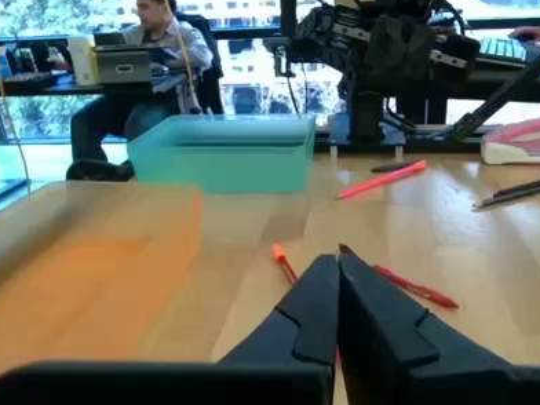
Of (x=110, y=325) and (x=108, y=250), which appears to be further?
(x=108, y=250)

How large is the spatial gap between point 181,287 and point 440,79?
404 mm

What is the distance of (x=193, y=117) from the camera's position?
2.653 feet

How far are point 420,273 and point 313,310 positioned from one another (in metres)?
0.375

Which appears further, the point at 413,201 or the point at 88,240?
the point at 413,201

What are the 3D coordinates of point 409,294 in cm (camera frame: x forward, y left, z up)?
(39.1, -12.5, -8.2)

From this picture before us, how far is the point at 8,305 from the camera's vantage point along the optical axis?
41.9 centimetres

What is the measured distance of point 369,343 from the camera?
2.78 inches

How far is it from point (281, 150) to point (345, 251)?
196 millimetres

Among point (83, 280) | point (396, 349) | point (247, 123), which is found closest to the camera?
point (396, 349)

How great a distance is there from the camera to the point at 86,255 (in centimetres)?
49.5

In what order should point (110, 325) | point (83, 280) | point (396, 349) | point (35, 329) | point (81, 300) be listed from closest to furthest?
point (396, 349), point (110, 325), point (35, 329), point (81, 300), point (83, 280)

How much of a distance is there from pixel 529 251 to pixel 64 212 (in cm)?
50.7

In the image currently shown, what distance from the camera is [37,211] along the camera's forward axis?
49.7cm

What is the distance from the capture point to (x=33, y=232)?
1.613 feet

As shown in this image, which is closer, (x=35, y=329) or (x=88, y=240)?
(x=35, y=329)

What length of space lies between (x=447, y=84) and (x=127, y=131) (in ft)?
8.017

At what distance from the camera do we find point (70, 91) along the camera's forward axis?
2207 millimetres

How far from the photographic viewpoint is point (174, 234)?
43.4 centimetres

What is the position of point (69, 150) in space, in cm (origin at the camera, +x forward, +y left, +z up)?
(378.8, 165.5, 42.9)

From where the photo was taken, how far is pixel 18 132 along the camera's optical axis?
3673 millimetres

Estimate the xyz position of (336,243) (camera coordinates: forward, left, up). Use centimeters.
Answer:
(48.4, -7.3, -4.4)

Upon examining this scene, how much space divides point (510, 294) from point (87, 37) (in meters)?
2.268
